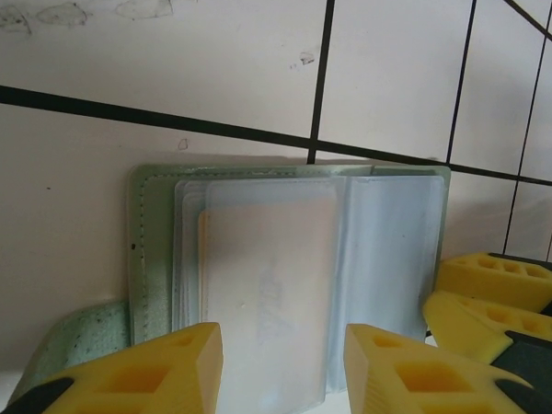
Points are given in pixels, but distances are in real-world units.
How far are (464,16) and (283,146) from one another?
0.132m

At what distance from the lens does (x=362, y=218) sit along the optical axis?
15.1 cm

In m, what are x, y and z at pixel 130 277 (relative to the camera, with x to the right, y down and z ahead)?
(-0.042, 0.020, 0.104)

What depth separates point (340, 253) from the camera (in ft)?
0.477

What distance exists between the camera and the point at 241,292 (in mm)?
120

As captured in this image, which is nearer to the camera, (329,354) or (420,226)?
(329,354)

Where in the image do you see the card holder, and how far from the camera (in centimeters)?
(151, 260), 10.5 centimeters

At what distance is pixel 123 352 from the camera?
75 millimetres

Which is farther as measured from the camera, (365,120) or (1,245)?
(365,120)

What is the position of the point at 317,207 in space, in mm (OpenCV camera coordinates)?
(15, 0, 134)

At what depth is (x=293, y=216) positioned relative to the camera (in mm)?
128

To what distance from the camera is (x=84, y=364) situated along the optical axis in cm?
7.0

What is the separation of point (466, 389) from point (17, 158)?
0.106 m

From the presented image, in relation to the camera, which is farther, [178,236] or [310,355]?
[310,355]

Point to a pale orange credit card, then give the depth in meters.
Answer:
[261,288], 0.124 meters

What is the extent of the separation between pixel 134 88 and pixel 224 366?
3.57 inches

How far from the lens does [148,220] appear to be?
10.3cm

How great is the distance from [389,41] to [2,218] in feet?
0.499

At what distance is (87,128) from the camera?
3.68 inches
